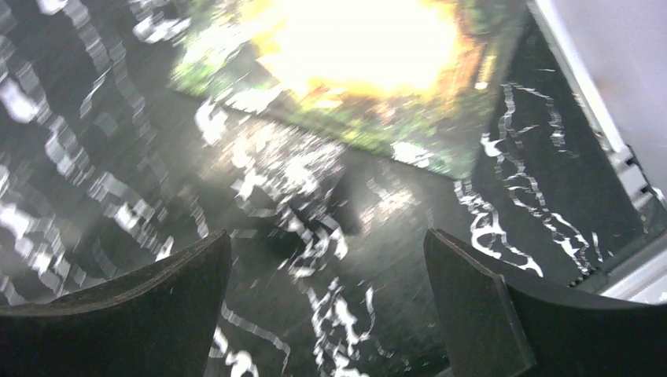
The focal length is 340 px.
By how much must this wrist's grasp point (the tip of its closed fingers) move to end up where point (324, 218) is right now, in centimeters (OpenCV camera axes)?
(-0.5, 0.1, 10.5)

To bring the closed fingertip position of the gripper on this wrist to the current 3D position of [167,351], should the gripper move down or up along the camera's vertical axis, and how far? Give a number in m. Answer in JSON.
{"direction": "down", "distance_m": 0.023}

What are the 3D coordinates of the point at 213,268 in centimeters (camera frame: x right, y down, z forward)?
(-4.4, 2.8, 12.3)

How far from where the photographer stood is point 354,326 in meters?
0.265

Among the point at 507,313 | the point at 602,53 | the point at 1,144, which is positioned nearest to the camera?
the point at 507,313

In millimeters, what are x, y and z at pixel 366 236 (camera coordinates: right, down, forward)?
(25, 33, 259)

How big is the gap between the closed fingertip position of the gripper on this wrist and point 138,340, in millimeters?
85

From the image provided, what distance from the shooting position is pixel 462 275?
106mm

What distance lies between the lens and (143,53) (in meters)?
0.230

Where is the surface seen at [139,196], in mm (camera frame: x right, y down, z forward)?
(-137, 3, 239)

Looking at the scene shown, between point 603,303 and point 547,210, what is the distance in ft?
0.794

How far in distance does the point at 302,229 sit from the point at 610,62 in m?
0.276

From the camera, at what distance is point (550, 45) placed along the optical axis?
26.1 cm

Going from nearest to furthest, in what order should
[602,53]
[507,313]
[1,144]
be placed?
[507,313]
[1,144]
[602,53]

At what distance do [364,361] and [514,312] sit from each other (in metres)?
0.220

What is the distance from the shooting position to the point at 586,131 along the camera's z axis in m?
0.270

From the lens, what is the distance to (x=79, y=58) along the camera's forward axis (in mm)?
226

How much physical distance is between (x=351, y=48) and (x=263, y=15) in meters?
0.062

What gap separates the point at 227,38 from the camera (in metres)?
0.223

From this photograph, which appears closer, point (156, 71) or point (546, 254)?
point (156, 71)

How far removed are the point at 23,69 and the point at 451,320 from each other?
0.296m

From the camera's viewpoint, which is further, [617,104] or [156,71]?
[617,104]

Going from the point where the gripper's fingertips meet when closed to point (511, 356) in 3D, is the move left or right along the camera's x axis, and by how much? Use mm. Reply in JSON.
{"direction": "right", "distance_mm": 43}

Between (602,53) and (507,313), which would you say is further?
(602,53)

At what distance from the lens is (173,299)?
9.3 cm

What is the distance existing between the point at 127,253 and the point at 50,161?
0.080 meters

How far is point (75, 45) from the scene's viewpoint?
22.5 centimetres
